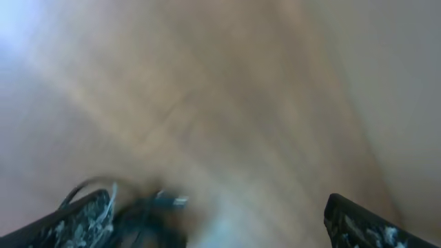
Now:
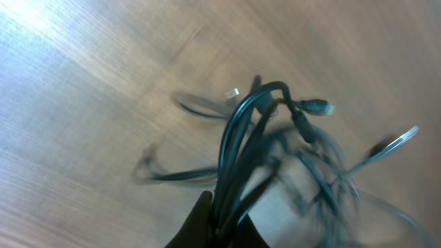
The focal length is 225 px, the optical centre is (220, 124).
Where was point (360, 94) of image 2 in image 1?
[296, 148]
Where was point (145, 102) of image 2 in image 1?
[137, 149]
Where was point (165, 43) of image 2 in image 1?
[159, 104]
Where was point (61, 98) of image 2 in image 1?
[70, 142]
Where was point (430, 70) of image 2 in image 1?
[343, 133]
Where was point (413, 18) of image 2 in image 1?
[333, 97]
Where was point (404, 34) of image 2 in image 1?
[327, 107]
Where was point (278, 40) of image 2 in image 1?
[241, 107]
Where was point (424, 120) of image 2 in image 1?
[339, 170]
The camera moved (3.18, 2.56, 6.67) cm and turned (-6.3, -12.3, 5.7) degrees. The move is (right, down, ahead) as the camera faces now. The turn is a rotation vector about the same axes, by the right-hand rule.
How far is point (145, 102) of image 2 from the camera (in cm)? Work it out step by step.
In image 1: (137, 149)
Lens distortion: small
Corrected for the turn = (137, 149) rotated by (6.3, 12.3, -5.7) degrees = (190, 129)
Shift in x = 190 - 145 = 45 px
Pixels from centre = 190 - 220 = -30 px
Depth = (focal length × move right - pixels from centre × move ahead) / shift = (225 × 3.18 - (-30) × 6.67) / 45 = (715.5 - (-200.1)) / 45 = 915.6 / 45 = 20.3 cm
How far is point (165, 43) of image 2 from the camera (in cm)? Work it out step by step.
In image 1: (159, 104)
Lens distortion: small
Corrected for the turn = (159, 104) rotated by (6.3, 12.3, -5.7) degrees = (205, 84)
Shift in y = 84 - 43 = 41 px
Pixels from centre = 84 - 124 = -40 px
Depth = (focal length × move down - pixels from centre × move ahead) / shift = (225 × 2.56 - (-40) × 6.67) / 41 = (576 - (-266.8)) / 41 = 842.8 / 41 = 20.6 cm
